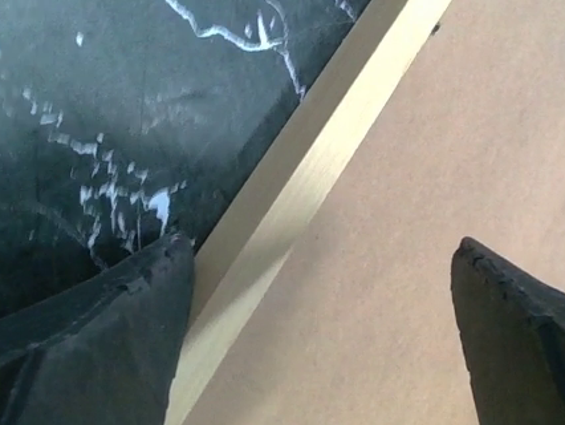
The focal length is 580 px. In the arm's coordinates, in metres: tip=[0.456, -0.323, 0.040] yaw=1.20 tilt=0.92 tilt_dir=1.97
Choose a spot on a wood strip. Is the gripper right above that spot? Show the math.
Wood strip: pixel (246, 249)
Spot straight below the gripper: (298, 235)
Gap right in the image: about -0.017 m
Gap up in the image: about 0.001 m
Image right, in the arm's axes = (cos(yaw), sin(yaw)) = (cos(1.20), sin(1.20)) = (0.362, 0.932)
Image up, in the arm's axes = (-sin(yaw), cos(yaw)) = (-0.932, 0.362)
Move = gap right * image right + gap up * image up = -0.017 * (0.362, 0.932) + 0.001 * (-0.932, 0.362) = (-0.007, -0.015) m
New position = tip + move = (0.456, -0.323) + (-0.007, -0.015) = (0.449, -0.338) m
Length of the move = sqrt((-0.007)^2 + (-0.015)^2) = 0.017 m
Lined up (within 0.02 m)? 0.017 < 0.02, so yes
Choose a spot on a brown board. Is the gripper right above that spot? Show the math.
Brown board: pixel (500, 160)
Spot straight below the gripper: (298, 235)
Gap right in the image: about 0.119 m
Gap up in the image: about -0.002 m
Image right, in the arm's axes = (cos(yaw), sin(yaw)) = (cos(1.20), sin(1.20)) = (0.362, 0.932)
Image up, in the arm's axes = (-sin(yaw), cos(yaw)) = (-0.932, 0.362)
Move = gap right * image right + gap up * image up = 0.119 * (0.362, 0.932) + (-0.002) * (-0.932, 0.362) = (0.045, 0.110) m
New position = tip + move = (0.456, -0.323) + (0.045, 0.110) = (0.501, -0.213) m
Length of the move = sqrt(0.045^2 + 0.110^2) = 0.119 m
Lined up (within 0.02 m)? 0.119 >= 0.02, so no
